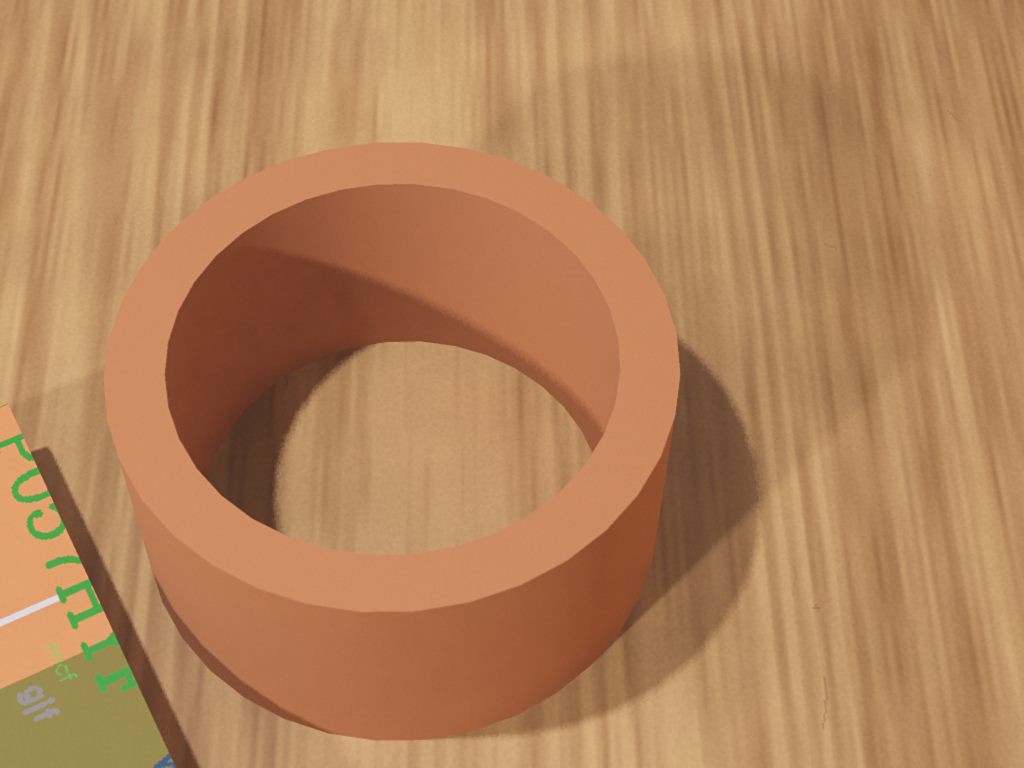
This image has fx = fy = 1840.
- I want to know how far the spot at (86, 611) is from the camera. (Unit: cm)
- 31.4cm
- I want to know how far the spot at (328, 605) is from the camera. (Unit: cm)
- 28.2cm
- I want to know how far the spot at (449, 285) is from the camera. (Unit: cm)
- 35.3cm
